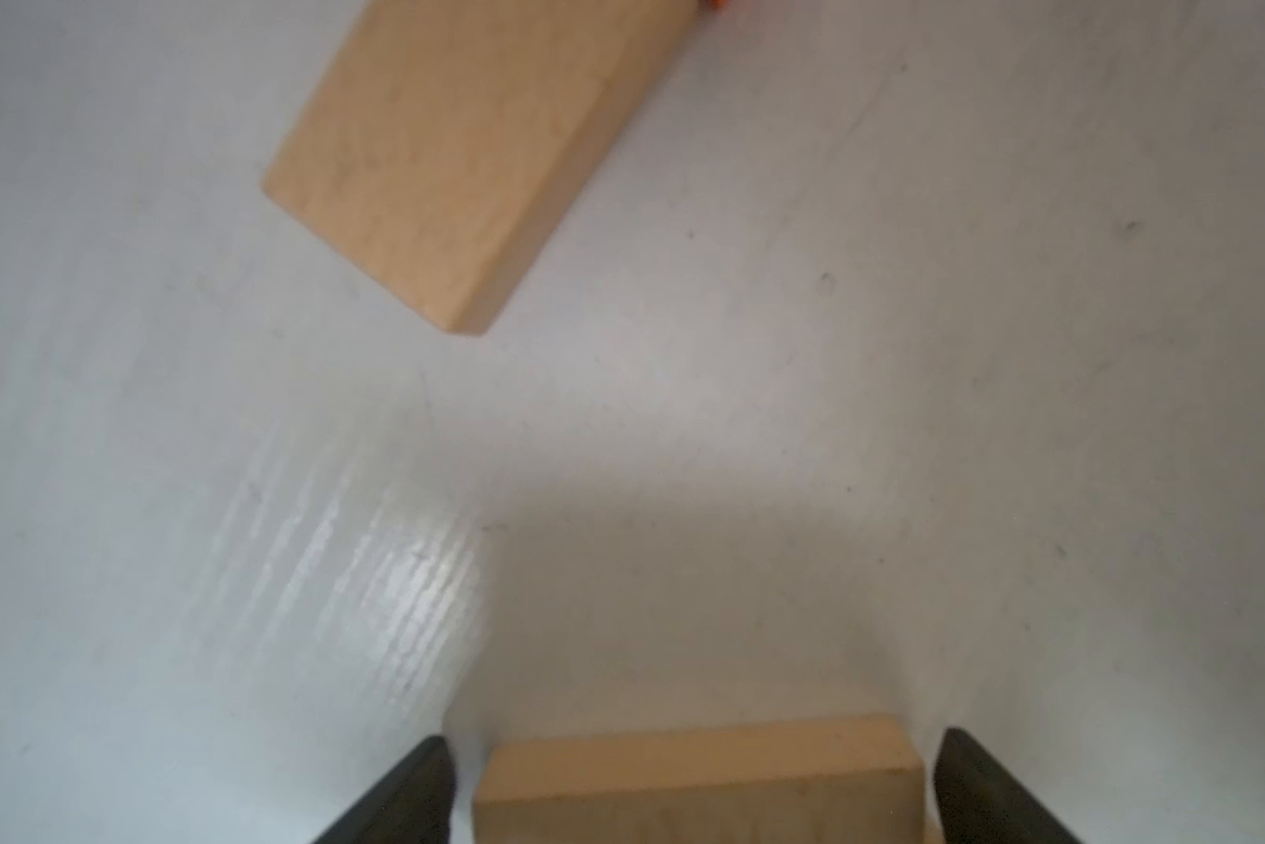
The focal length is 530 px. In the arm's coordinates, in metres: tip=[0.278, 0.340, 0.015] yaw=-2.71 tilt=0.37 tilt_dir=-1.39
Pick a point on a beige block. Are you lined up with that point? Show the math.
Beige block: at (696, 829)
Going straight down, the gripper lands at: (681, 770)
Error right in the picture ≈ 0.001 m
Error up in the picture ≈ -0.003 m
Picture right, in the arm's axes = (cos(yaw), sin(yaw)) = (cos(-2.71), sin(-2.71)) = (-0.908, -0.418)
Picture up, in the arm's axes = (-sin(yaw), cos(yaw)) = (0.418, -0.908)
Move = error right × picture right + error up × picture up = 0.001 × (-0.908, -0.418) + (-0.003) × (0.418, -0.908) = (-0.002, 0.002) m
Goal = tip + move = (0.278, 0.340) + (-0.002, 0.002) = (0.276, 0.342) m
Length of the move = √((-0.002)² + 0.002²) = 0.003 m
Lined up (within 0.02 m)? 0.003 < 0.02, so yes
